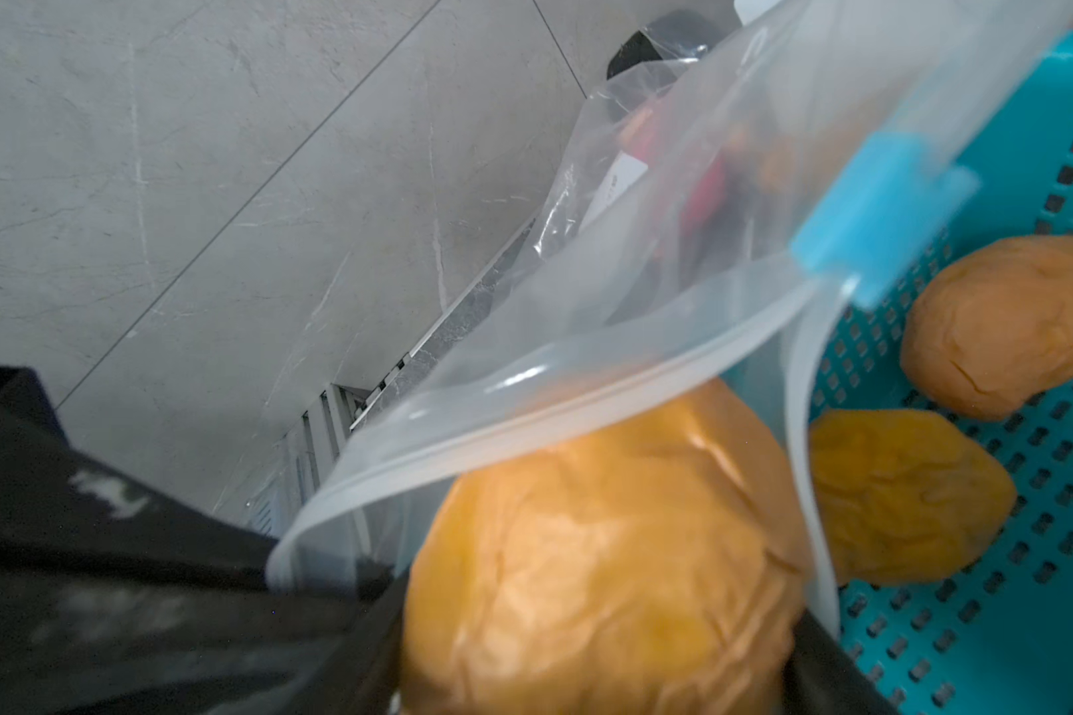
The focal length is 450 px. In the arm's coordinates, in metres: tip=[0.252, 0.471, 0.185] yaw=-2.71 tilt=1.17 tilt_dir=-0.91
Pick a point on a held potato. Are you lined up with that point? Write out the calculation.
Held potato: at (606, 573)
Where the gripper would land if it went straight down: (601, 572)
Gap right in the picture ≈ 0.018 m
Gap up in the picture ≈ -0.006 m
Picture right, in the arm's axes = (cos(yaw), sin(yaw)) = (cos(-2.71), sin(-2.71)) = (-0.908, -0.418)
Picture up, in the arm's axes = (-sin(yaw), cos(yaw)) = (0.418, -0.908)
Move = gap right × picture right + gap up × picture up = 0.018 × (-0.908, -0.418) + (-0.006) × (0.418, -0.908) = (-0.019, -0.002) m
Goal = tip + move = (0.252, 0.471) + (-0.019, -0.002) = (0.233, 0.469) m
Length of the move = √((-0.019)² + (-0.002)²) = 0.019 m
Lined up (within 0.02 m)? 0.019 < 0.02, so yes
